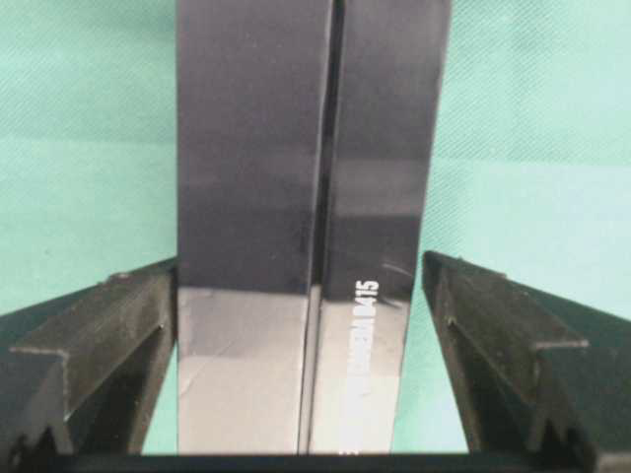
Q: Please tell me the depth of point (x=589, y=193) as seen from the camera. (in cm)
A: roughly 22.2 cm
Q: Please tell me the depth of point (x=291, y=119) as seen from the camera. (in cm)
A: roughly 13.2 cm
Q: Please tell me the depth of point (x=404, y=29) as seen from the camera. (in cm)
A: roughly 14.4 cm
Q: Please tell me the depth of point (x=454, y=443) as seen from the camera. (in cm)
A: roughly 26.1 cm
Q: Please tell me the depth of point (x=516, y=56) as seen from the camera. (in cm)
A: roughly 20.8 cm
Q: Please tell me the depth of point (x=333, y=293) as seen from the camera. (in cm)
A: roughly 16.1 cm
